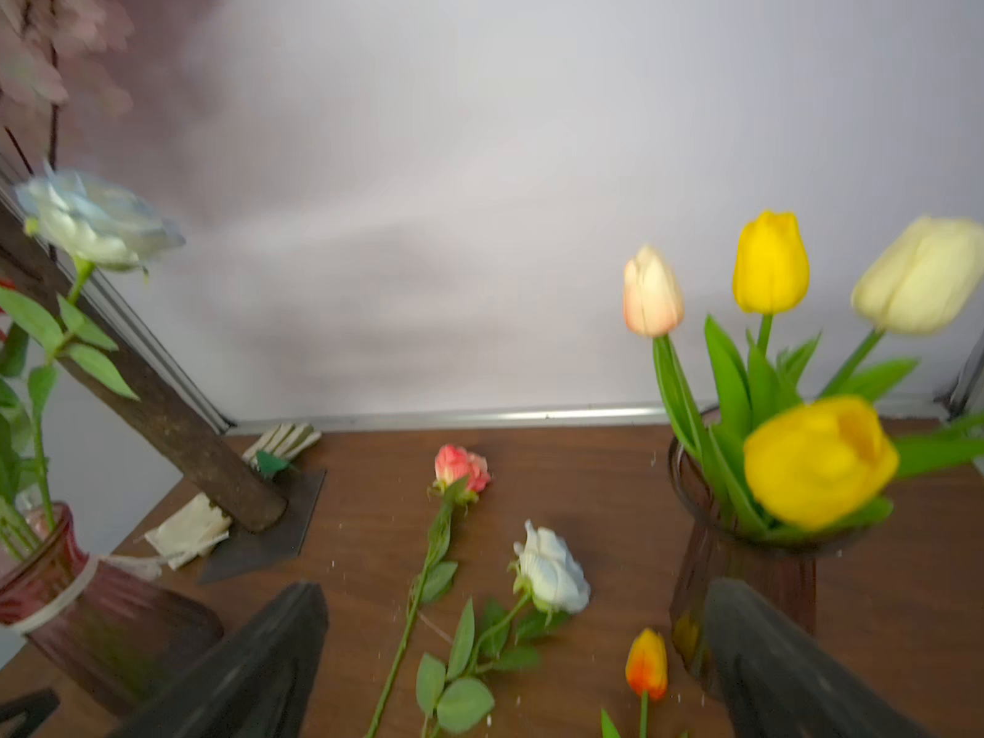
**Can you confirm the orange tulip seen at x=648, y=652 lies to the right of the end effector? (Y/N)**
Y.

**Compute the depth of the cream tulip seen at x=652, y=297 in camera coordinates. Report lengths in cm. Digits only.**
22.9

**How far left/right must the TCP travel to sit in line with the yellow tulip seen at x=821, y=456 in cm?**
right 9.2

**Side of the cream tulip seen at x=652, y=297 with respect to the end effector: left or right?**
right

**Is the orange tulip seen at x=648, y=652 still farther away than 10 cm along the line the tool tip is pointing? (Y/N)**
Y.

